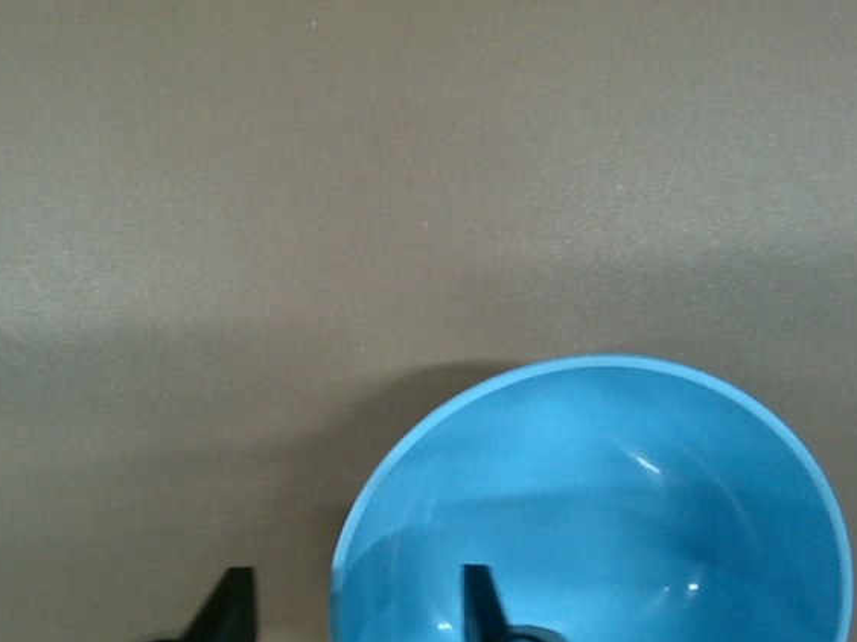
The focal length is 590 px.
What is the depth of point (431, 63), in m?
0.18
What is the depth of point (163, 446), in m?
0.19
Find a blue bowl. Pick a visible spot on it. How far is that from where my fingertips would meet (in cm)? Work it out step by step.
Where the fingertips would meet: pixel (358, 594), depth ≈ 16.4 cm
Blue bowl: pixel (620, 502), depth ≈ 19.0 cm
Forward = object depth - fingertip depth = 19.0 - 16.4 = 2.6 cm
Right of the fingertips ≈ 8.3 cm
Down from the fingertips ≈ -2.0 cm
Total distance = √(forward² + right² + down²) = √(2.6² + 8.3² + (-2.0)²) = 8.9 cm
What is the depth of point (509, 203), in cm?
18.6
